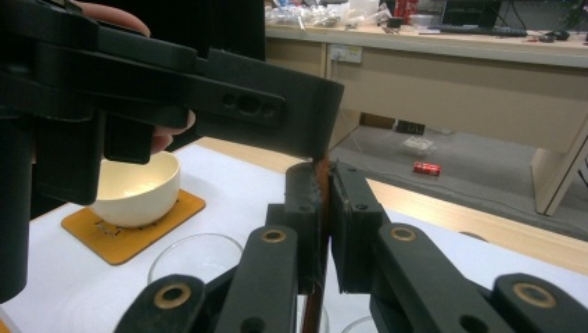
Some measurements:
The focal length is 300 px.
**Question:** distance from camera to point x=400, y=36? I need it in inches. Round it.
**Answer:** 56 in or so.

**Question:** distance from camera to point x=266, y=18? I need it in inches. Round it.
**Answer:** 68 in or so.

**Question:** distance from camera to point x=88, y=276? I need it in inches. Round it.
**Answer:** 13 in or so.

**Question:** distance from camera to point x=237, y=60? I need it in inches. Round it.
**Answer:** 3 in or so.

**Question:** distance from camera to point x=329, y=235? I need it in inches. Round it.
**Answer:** 3 in or so.

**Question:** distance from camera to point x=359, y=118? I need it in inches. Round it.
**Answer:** 92 in or so.

